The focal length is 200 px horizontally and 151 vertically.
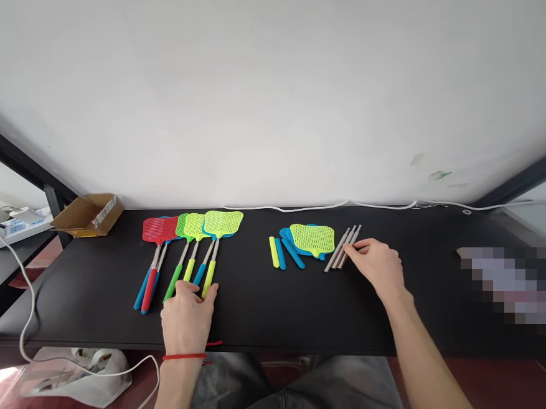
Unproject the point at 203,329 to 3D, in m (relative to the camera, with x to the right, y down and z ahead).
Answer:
(-0.105, 0.246, 0.292)

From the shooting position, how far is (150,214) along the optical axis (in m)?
0.62

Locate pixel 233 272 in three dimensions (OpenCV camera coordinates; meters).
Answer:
(-0.087, 0.193, 0.422)

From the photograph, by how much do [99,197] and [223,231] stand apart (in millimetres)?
429

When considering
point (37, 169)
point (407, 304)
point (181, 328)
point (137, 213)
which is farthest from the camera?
point (137, 213)

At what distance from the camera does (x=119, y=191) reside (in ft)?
1.64

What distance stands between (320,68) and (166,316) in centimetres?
64.7

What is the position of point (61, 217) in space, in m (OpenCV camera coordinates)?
(-0.550, 0.047, 0.444)

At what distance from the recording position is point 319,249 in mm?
473

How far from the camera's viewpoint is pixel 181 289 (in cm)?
32.5

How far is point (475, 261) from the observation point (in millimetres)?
476

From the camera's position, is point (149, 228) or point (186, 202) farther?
point (186, 202)

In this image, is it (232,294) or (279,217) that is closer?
(232,294)

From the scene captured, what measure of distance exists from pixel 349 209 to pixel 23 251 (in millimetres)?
902

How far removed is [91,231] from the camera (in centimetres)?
46.0

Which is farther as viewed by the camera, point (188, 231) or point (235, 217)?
point (235, 217)

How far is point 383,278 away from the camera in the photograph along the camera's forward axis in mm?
372

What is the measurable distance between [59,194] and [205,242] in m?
0.42

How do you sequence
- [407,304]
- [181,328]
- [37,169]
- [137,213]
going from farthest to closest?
[137,213]
[37,169]
[407,304]
[181,328]

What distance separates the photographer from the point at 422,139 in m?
0.51

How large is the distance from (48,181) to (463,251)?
985 millimetres

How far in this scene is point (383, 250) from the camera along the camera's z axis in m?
0.41

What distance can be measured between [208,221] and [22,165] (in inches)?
18.29
